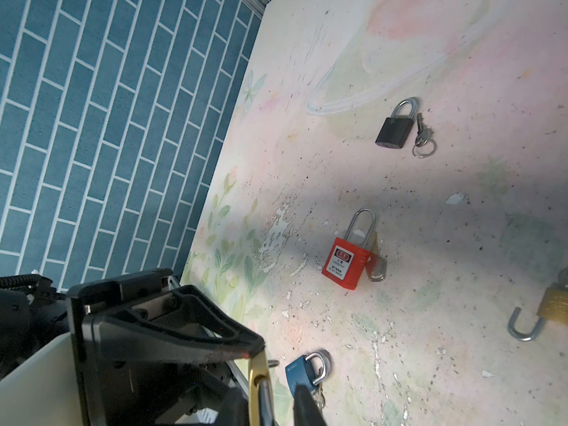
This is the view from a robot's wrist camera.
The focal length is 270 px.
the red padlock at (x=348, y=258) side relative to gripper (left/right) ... Right.
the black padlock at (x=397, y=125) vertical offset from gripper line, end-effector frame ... 68 millimeters up.
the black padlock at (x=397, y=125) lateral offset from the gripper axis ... 151 millimeters right.
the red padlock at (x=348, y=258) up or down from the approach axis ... Down.
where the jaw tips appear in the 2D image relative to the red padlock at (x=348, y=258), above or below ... Below.
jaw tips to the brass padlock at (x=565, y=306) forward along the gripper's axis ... 74 millimeters.
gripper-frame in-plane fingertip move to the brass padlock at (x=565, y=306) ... 197 millimeters right, 21 millimeters down.
